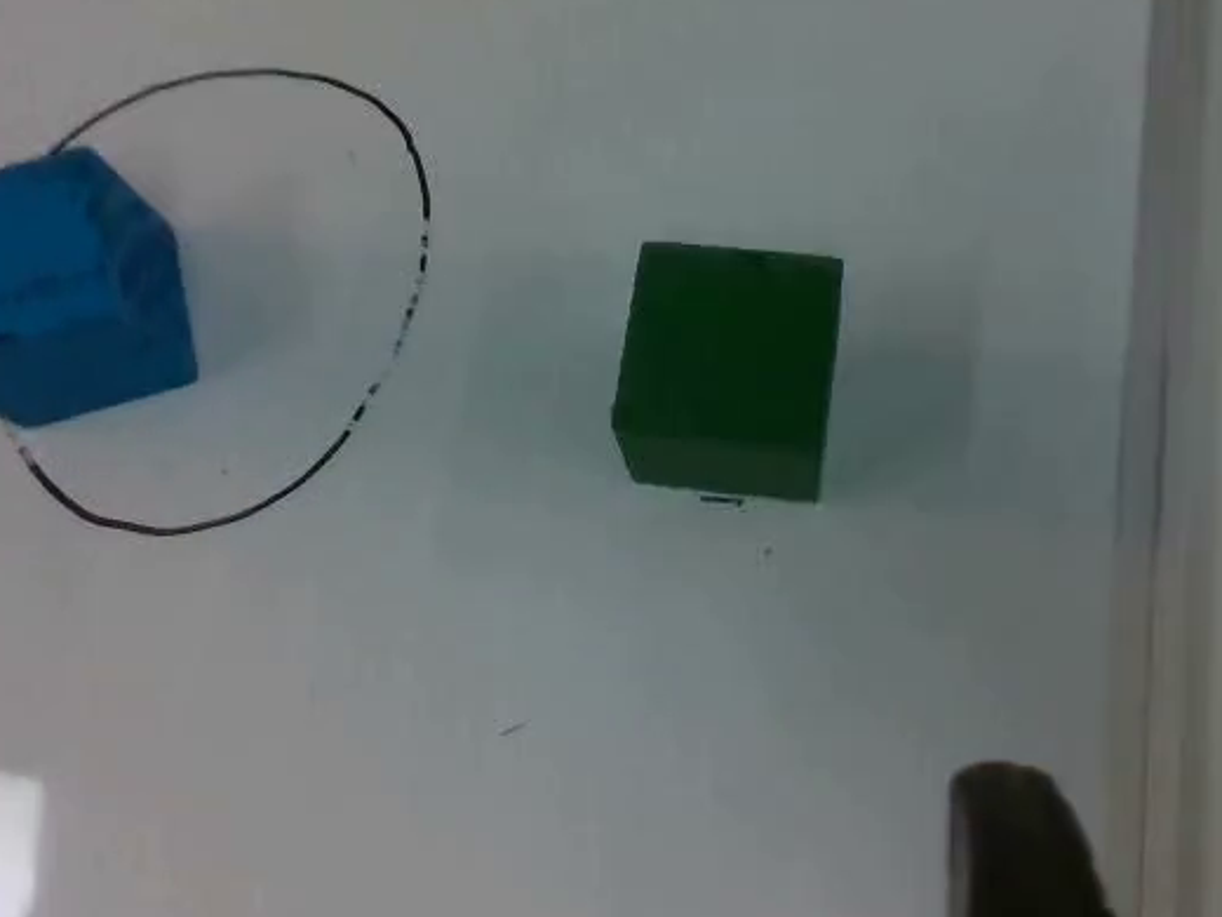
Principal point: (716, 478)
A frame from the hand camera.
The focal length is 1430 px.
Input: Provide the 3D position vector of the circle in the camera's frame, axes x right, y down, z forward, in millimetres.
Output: (-84, -60, 400)
